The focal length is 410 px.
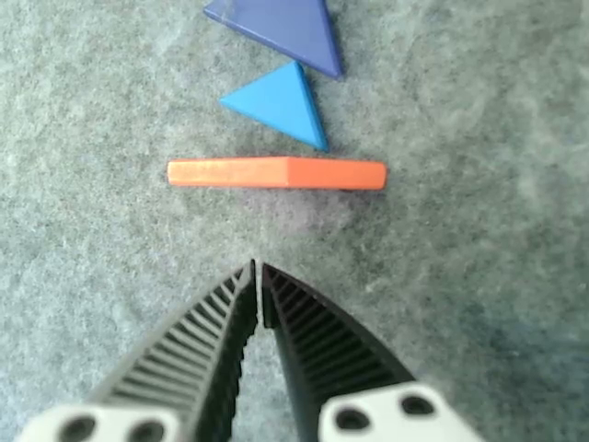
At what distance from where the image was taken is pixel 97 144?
0.590ft

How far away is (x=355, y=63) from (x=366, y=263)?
0.065m

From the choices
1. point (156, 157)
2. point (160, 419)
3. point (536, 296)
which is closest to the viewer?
point (160, 419)

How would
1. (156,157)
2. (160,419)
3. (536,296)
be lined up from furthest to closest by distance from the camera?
(156,157)
(536,296)
(160,419)

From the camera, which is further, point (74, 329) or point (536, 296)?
point (74, 329)

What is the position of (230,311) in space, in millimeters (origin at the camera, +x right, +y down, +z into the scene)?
(-16, 22, 106)

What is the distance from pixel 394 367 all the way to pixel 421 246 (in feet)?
0.183

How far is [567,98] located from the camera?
4.66 inches

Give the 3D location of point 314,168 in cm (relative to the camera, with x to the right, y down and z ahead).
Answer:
(0.6, -1.8, 12.7)

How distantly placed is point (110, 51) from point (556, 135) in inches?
6.69

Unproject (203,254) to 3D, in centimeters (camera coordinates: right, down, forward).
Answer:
(-3.5, 1.1, 16.2)

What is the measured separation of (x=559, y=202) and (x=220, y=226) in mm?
112

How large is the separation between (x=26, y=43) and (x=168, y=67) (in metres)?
0.089

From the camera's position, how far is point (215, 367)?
88 mm

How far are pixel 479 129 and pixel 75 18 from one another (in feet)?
0.581

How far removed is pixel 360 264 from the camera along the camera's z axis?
0.142 meters

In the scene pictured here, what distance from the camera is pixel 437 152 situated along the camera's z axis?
13.3 centimetres

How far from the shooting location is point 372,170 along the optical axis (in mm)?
133

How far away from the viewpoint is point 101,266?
0.178 metres

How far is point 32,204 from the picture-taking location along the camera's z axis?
0.192 metres

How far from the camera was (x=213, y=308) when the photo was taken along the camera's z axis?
0.108 meters

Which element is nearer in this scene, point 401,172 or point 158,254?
point 401,172
